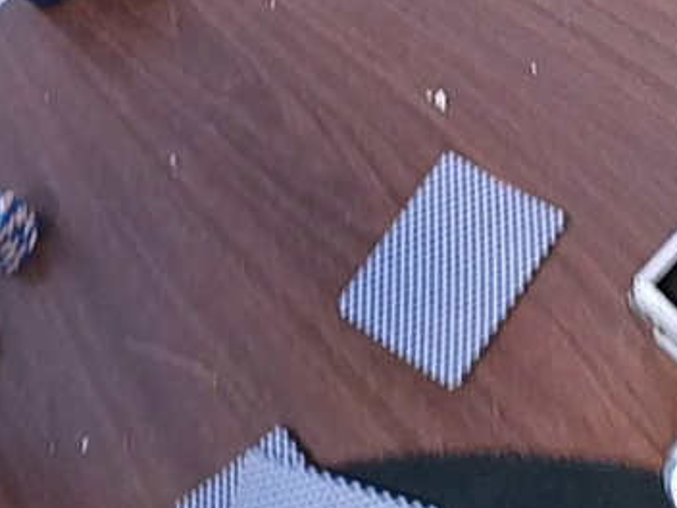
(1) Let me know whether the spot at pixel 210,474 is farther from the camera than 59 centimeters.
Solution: nope
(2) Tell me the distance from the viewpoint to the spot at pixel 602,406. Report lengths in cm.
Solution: Approximately 23.1 centimeters.
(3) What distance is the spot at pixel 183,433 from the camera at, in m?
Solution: Close to 0.278 meters.
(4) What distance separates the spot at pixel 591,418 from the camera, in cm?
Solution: Its depth is about 23.0 centimeters.
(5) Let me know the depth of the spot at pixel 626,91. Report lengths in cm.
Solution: It's 27.5 centimeters away.
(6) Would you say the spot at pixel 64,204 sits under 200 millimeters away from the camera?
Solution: nope
